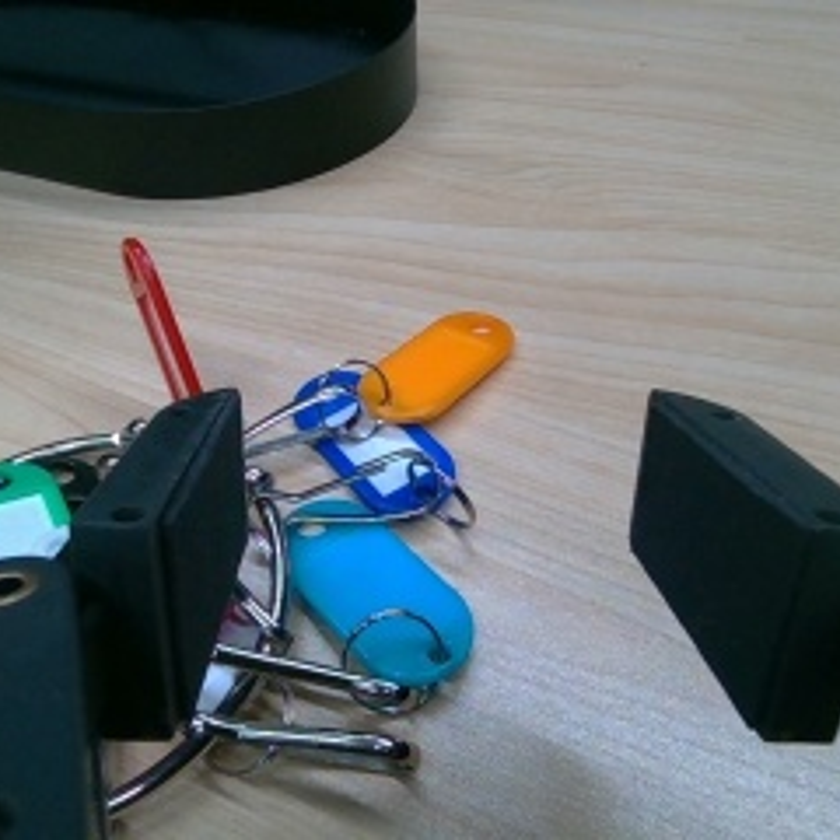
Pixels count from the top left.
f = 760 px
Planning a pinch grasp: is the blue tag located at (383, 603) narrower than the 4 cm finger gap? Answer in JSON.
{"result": true}
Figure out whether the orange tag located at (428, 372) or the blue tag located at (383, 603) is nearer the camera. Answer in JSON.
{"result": "blue tag"}
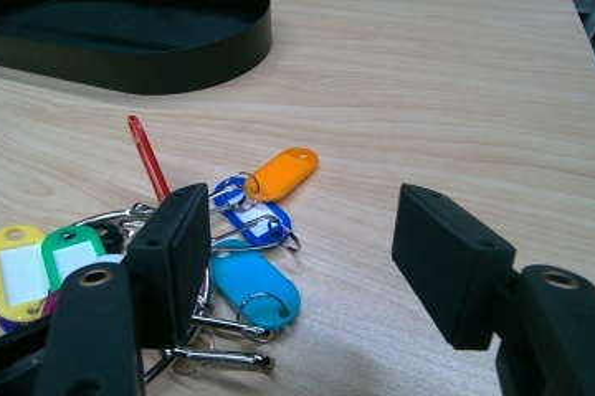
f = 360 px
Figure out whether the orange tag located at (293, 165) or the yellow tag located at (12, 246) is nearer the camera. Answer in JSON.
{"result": "yellow tag"}
